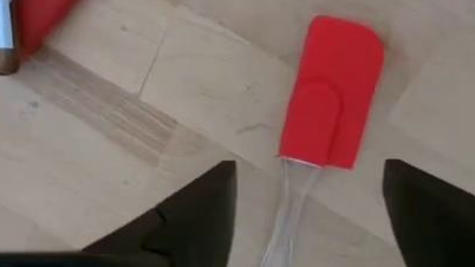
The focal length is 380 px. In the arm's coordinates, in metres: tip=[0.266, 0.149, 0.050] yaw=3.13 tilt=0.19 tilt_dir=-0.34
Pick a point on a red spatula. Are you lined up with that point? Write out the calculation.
Red spatula: pixel (330, 92)
Spot straight below the gripper: (319, 120)
Gap right in the image ~ 0.004 m
Gap up in the image ~ 0.011 m
Image right, in the arm's axes = (cos(yaw), sin(yaw)) = (cos(3.13), sin(3.13)) = (-1.000, 0.012)
Image up, in the arm's axes = (-sin(yaw), cos(yaw)) = (-0.012, -1.000)
Move = gap right * image right + gap up * image up = 0.004 * (-1.000, 0.012) + 0.011 * (-0.012, -1.000) = (-0.004, -0.011) m
Goal = tip + move = (0.266, 0.149) + (-0.004, -0.011) = (0.262, 0.138) m
Length of the move = sqrt((-0.004)**2 + (-0.011)**2) = 0.012 m
Lined up (within 0.02 m)? 0.012 < 0.02, so yes
